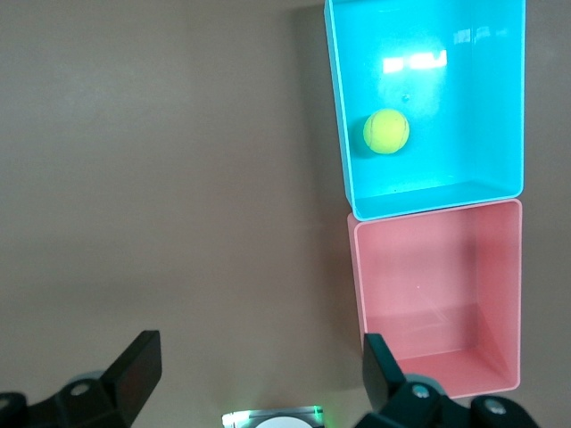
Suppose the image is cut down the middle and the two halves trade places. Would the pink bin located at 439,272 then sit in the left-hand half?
yes

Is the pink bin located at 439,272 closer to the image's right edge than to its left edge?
yes

